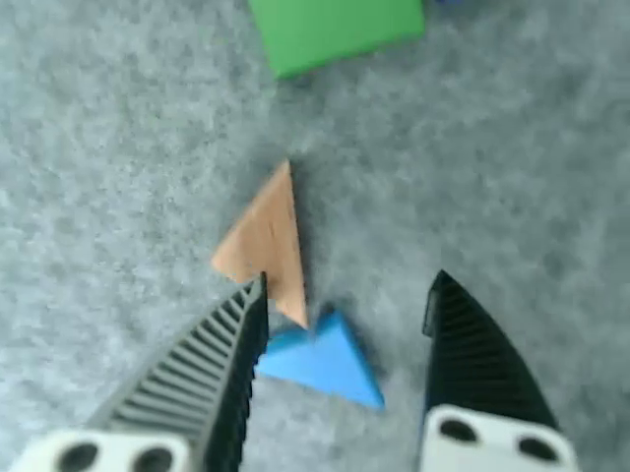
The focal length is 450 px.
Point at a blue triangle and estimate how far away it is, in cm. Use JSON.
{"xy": [320, 359], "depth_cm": 13.1}
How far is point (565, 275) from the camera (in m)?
0.127
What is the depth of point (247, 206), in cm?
11.6
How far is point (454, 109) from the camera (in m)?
0.107
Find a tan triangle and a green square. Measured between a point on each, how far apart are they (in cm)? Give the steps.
Tan triangle: at (267, 241), depth ~ 11.7 cm
Green square: at (335, 29), depth ~ 9.4 cm
Gap in the image plane ~ 4.8 cm
Depth gap = 11.7 - 9.4 = 2.3 cm
Distance = sqrt(gap in the image plane**2 + depth gap**2) = sqrt(4.8**2 + 2.3**2) = 5.3 cm
